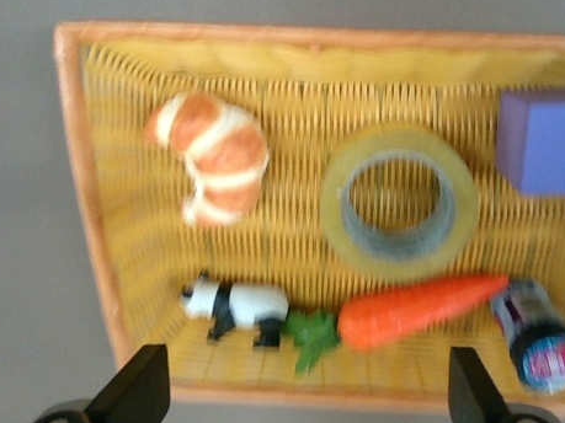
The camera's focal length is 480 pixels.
> If the gripper slid straight sideways into the panda toy, which side of the panda toy, as the camera sees it, would not take the hit, right or left?
left
> If the image were flipped left-to-right, on which side of the tape would the panda toy be, left or right?
right
